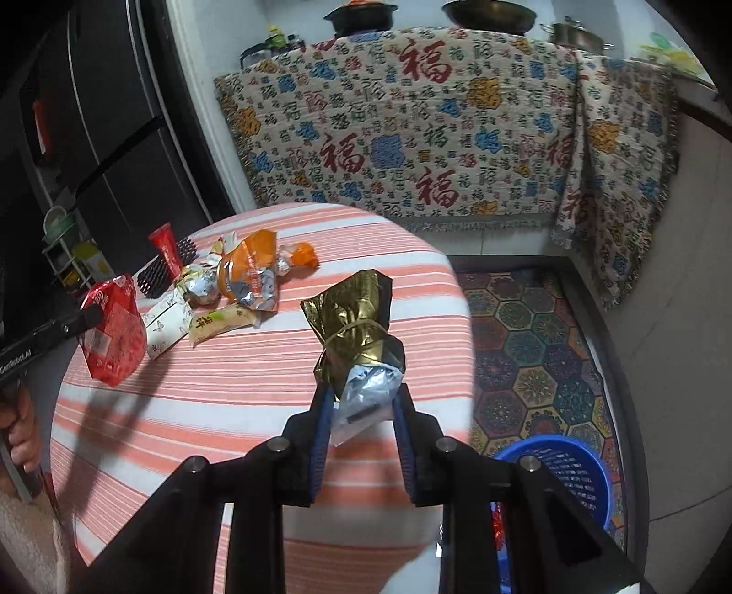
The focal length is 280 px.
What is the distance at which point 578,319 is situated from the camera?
0.729 meters

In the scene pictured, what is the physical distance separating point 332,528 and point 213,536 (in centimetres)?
13.0

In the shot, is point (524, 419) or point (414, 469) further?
point (524, 419)

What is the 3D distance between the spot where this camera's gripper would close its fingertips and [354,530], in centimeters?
10.6

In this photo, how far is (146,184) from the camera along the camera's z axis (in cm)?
67.2

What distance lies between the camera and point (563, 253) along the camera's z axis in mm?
792

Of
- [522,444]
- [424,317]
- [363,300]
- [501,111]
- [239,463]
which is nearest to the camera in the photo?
[239,463]

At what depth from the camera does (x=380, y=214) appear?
2.584 feet

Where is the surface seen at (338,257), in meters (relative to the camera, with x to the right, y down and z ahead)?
(-0.028, -0.073, 0.349)

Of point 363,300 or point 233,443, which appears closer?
point 363,300

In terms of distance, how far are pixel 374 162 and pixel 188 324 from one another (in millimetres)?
607

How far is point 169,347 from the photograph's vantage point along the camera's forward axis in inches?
11.42

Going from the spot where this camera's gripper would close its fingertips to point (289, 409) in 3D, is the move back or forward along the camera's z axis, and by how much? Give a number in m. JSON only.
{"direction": "forward", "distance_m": 0.088}

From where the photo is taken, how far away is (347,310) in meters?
0.154

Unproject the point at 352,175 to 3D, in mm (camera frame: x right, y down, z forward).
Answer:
(-23, -384, 702)

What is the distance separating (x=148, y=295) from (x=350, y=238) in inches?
13.56

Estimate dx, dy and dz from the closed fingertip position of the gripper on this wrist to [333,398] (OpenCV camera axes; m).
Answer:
(-0.013, 0.001, -0.007)

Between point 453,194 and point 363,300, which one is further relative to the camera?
point 453,194

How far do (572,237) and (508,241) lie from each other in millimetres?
223

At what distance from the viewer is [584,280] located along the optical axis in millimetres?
676

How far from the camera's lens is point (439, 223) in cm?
78.5

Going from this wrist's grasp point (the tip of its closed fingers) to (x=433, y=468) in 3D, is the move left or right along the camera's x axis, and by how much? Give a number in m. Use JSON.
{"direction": "right", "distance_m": 0.020}

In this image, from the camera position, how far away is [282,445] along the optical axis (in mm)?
77

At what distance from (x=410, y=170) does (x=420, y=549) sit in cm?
76.7

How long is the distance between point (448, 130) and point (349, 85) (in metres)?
0.270

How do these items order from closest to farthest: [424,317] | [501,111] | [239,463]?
[239,463], [424,317], [501,111]

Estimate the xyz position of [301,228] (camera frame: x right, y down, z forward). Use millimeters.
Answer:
(-93, -137, 421)
